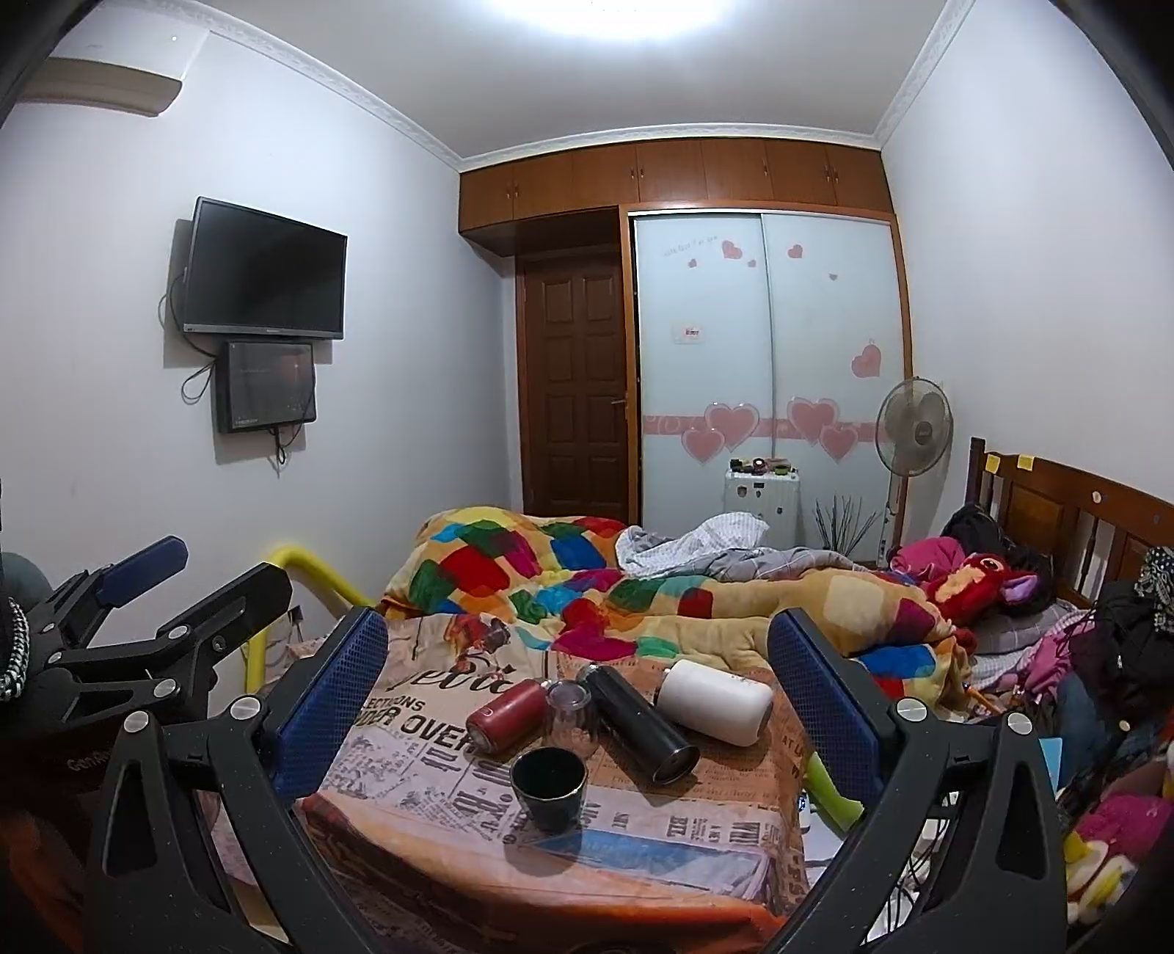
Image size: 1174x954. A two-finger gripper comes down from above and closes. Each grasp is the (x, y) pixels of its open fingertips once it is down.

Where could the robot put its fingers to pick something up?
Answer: [[506, 793], [597, 782]]

